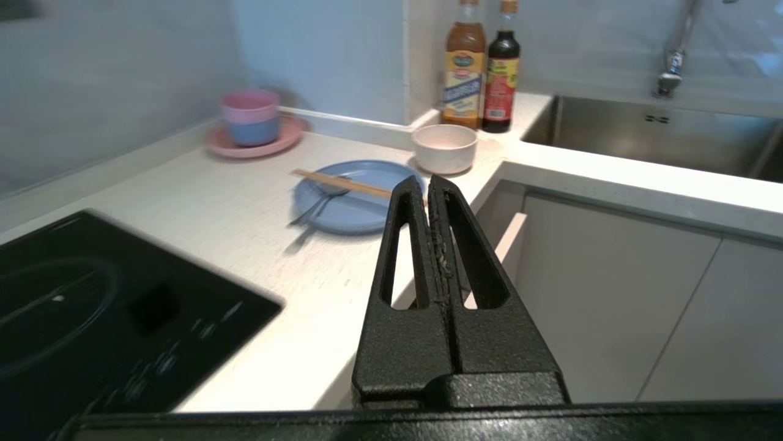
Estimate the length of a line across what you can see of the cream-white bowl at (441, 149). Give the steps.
True size: about 10.0 cm
Opposite edges: (415, 149), (475, 149)
Size in the image = 475 - 415 = 60 px
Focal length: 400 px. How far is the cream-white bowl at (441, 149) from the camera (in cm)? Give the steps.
Distance from the camera = focal length * true size / size in the image = 400 * 10.0 / 60 = 66.7 cm
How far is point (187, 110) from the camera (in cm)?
78.3
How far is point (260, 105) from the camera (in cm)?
78.9
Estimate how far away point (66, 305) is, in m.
0.44
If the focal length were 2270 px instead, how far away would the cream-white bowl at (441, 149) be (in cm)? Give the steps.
Distance from the camera = focal length * true size / size in the image = 2270 * 10.0 / 60 = 378.3 cm
